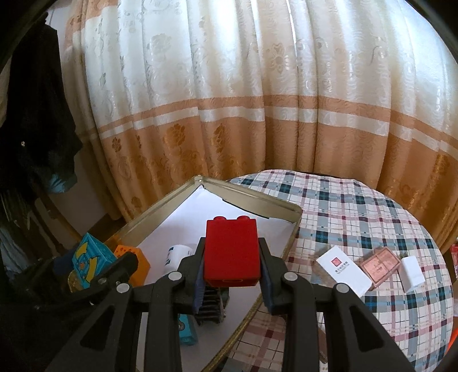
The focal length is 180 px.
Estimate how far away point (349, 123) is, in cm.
31.3
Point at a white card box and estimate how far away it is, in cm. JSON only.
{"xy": [343, 272], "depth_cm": 16.2}
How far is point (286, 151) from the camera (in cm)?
43.5
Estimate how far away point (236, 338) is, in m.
0.114
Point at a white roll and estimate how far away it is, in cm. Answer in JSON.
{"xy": [177, 255], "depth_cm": 18.7}
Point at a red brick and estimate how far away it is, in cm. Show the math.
Pixel: (232, 252)
Edges: (204, 252), (259, 250)
Size in the image = √((259 − 204)² + (252 − 250)²) = 55 px
True size ≈ 3.1 cm
Distance = focal length × true size ÷ size in the image = 180 × 3.1 ÷ 55 = 10.1 cm
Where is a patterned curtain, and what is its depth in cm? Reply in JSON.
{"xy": [243, 114], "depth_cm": 44.6}
